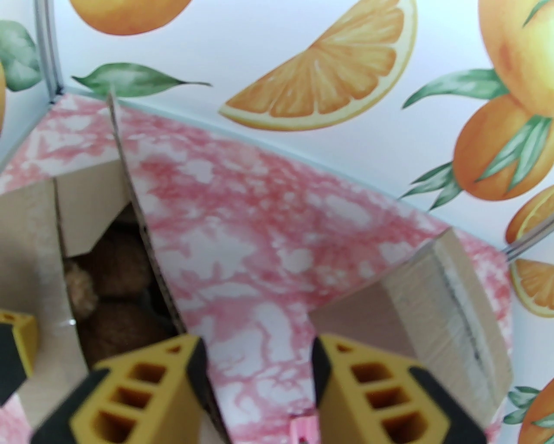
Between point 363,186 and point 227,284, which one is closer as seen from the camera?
point 227,284

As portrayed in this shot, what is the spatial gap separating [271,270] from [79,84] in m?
0.52

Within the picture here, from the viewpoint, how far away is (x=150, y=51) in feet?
1.27

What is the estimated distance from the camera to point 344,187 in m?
0.48

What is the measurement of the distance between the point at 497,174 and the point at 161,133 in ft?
2.02

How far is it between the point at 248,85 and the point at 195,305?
0.32 metres

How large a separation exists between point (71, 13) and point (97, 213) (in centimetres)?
43.4

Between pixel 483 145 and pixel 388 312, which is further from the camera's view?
pixel 483 145

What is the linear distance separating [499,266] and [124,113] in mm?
892

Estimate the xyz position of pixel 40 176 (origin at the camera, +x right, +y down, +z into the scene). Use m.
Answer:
(-0.340, -0.049, 0.342)

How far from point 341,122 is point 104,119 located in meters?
0.40

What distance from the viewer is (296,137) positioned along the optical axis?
0.47 metres

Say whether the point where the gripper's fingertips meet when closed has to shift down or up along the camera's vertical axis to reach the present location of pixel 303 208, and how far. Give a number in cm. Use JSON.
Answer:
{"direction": "up", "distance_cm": 4.8}

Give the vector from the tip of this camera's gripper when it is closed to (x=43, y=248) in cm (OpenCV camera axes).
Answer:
(-15.1, -2.1, 6.2)

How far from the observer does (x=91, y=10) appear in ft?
1.05

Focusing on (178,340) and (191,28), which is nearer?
(178,340)

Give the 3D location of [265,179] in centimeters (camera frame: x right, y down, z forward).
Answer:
(0.9, -4.4, 44.2)

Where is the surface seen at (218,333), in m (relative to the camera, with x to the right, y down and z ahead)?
(-0.048, 0.145, 0.311)

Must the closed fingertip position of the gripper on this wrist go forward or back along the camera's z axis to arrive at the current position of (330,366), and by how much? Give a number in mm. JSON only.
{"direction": "back", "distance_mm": 22}

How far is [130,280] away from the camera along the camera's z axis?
8.32 inches

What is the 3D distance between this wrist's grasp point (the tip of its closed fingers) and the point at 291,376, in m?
0.27

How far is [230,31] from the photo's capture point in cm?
34.2

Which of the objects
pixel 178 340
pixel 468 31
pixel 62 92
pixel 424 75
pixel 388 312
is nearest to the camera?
pixel 178 340

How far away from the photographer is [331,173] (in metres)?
0.48

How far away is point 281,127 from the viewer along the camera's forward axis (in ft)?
1.53

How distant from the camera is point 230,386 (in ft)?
0.92

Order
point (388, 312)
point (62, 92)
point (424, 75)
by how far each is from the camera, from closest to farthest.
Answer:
point (388, 312), point (424, 75), point (62, 92)
